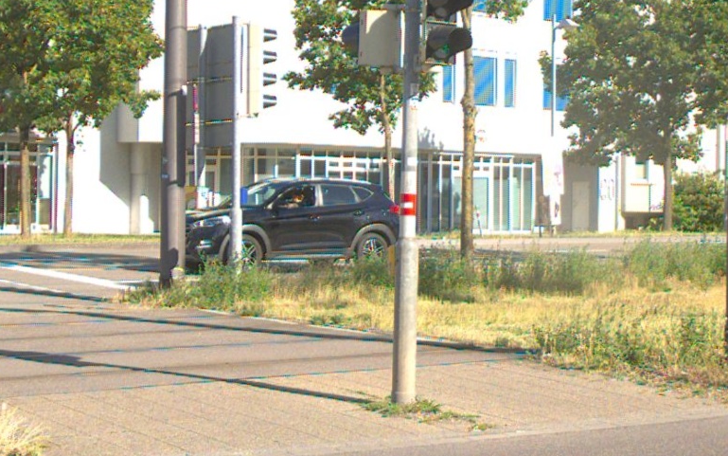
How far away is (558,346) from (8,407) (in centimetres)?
507

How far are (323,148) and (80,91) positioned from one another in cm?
1698

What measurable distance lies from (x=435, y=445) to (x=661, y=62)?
37807mm

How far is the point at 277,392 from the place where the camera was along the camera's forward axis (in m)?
11.0

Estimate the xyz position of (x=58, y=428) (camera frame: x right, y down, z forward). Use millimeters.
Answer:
(-1851, 1151, 9352)

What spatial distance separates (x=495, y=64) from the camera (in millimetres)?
57324

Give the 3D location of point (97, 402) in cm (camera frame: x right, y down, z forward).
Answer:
(-180, 112, 1039)

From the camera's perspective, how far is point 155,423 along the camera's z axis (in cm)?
970

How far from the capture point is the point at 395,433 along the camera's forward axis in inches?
373

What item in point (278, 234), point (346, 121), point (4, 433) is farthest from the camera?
point (346, 121)

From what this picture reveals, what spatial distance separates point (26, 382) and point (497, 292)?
10.2m

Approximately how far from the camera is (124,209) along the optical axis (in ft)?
173

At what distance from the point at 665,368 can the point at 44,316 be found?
7882mm

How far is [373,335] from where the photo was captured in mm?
15470

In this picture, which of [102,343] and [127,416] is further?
[102,343]

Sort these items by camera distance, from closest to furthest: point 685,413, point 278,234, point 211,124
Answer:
point 685,413, point 278,234, point 211,124

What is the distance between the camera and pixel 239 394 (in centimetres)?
1095

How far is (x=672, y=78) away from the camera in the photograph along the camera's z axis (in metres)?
47.2

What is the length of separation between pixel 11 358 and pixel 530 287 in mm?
9740

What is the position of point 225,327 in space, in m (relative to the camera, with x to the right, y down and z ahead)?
(-1.45, 1.00, 16.13)

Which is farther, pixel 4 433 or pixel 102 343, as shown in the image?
pixel 102 343

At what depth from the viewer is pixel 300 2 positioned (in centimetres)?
4188

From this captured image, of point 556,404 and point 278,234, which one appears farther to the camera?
point 278,234
